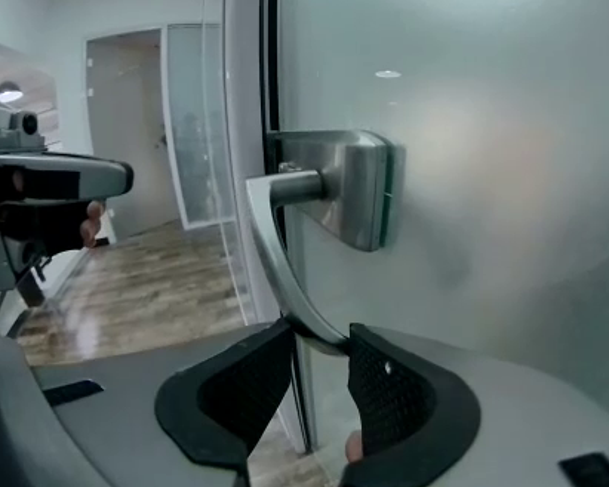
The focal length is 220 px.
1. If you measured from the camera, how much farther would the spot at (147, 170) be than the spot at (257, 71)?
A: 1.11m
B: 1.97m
B: 1.97m
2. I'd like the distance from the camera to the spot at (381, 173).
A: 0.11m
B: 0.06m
A: 0.11m
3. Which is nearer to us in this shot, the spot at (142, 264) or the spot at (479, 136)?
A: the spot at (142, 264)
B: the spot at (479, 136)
B: the spot at (479, 136)
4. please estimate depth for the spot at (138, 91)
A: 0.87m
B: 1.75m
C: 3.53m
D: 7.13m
B: 1.75m
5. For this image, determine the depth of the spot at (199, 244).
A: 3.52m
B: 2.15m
B: 2.15m
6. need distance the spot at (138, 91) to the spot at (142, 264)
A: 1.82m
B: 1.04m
A: 1.82m
